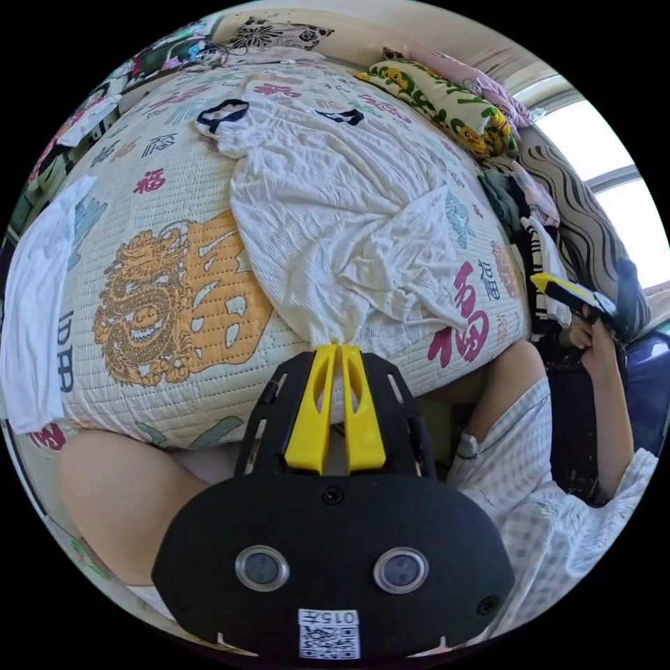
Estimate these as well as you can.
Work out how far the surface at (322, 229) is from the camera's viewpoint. Around 0.197 metres.
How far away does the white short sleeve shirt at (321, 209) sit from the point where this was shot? Around 0.200 metres.
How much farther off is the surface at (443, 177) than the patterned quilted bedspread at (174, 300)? Around 0.204 metres.
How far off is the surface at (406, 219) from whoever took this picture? Around 0.248 metres.
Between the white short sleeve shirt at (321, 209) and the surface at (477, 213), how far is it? Around 0.475 metres.
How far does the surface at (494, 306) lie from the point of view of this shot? Around 0.321 metres.
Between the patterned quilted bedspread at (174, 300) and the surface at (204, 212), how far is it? Around 0.105 metres.
